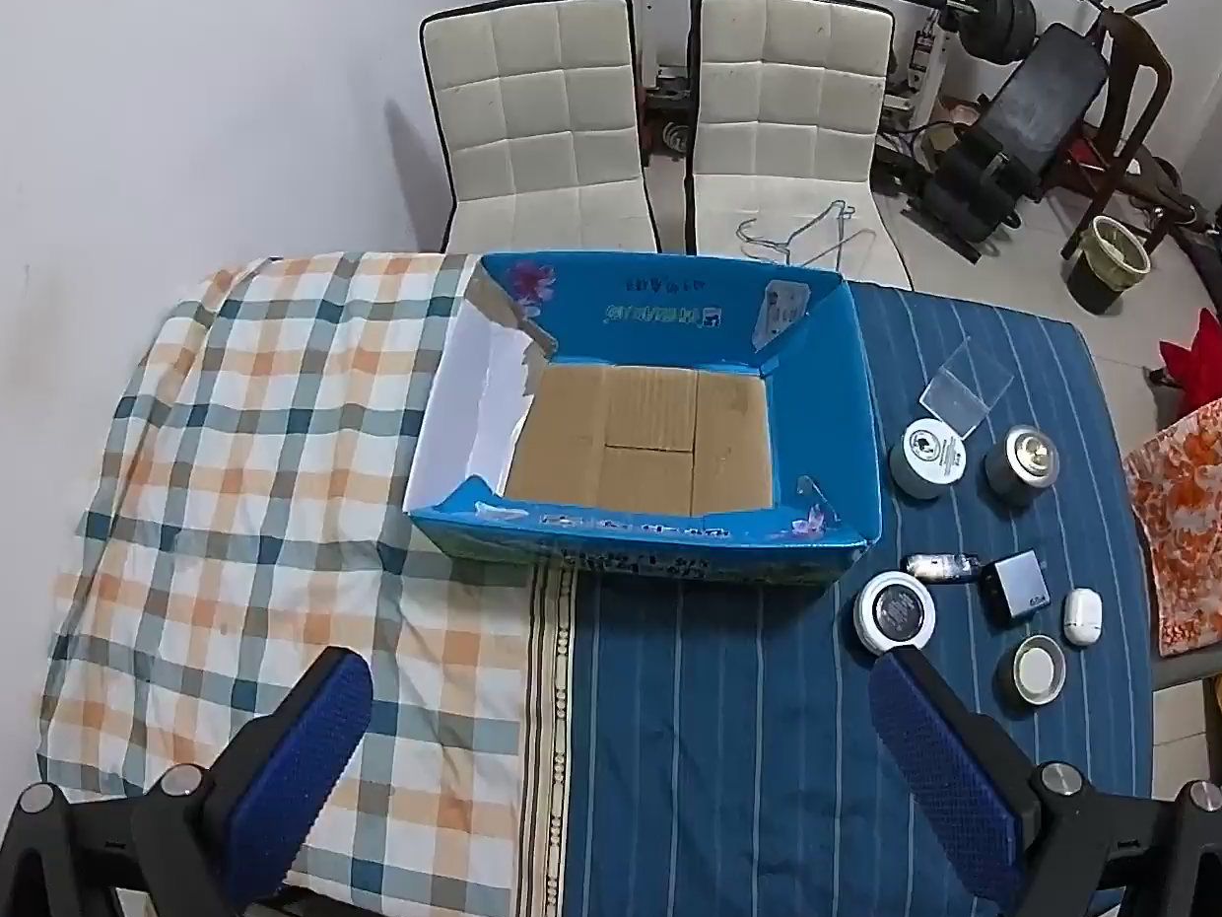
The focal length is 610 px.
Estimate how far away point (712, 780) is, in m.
0.420
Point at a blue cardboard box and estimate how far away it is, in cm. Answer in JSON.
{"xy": [541, 319], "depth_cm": 55.2}
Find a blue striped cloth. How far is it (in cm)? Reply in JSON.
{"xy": [738, 796], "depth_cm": 41.3}
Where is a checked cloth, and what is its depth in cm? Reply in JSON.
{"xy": [245, 533], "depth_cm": 52.0}
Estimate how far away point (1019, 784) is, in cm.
6.7
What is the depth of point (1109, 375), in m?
1.399
